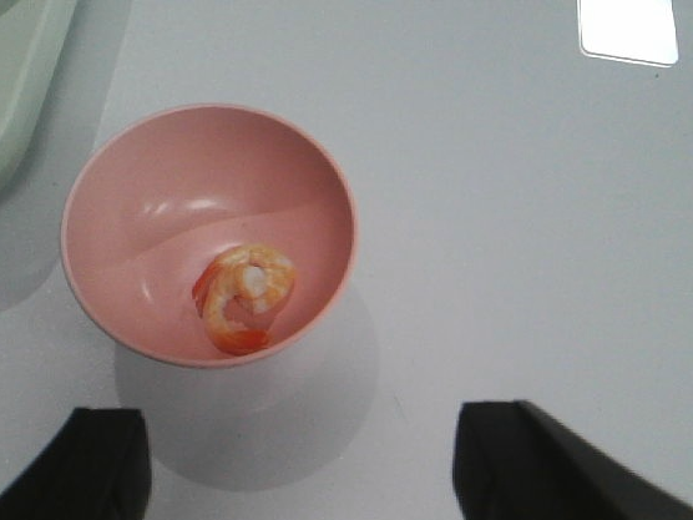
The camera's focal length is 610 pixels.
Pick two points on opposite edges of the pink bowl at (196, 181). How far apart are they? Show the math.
Physical size ~ 13.4 cm
Edges: (61, 236), (355, 236)
Size in the image = 355 - 61 = 294 px
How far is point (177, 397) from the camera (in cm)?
31.3
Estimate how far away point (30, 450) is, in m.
0.301
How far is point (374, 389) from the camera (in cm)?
31.8
